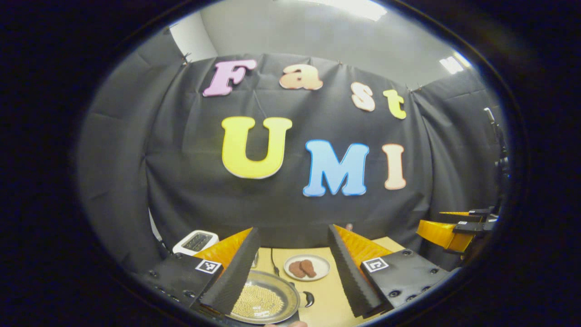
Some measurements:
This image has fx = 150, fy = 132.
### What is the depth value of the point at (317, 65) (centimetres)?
~77.3 cm

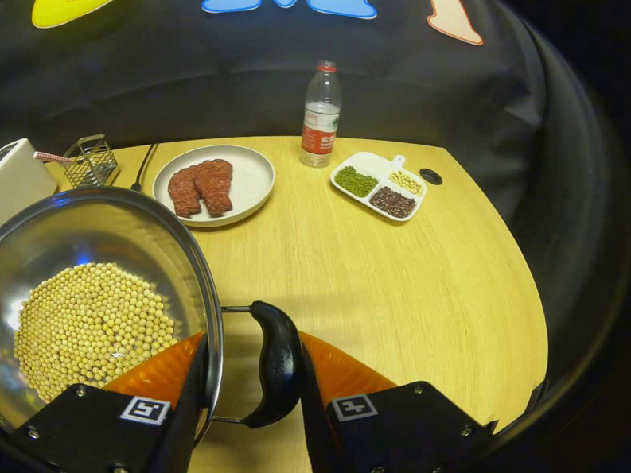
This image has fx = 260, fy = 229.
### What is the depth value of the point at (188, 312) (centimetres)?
~16.8 cm

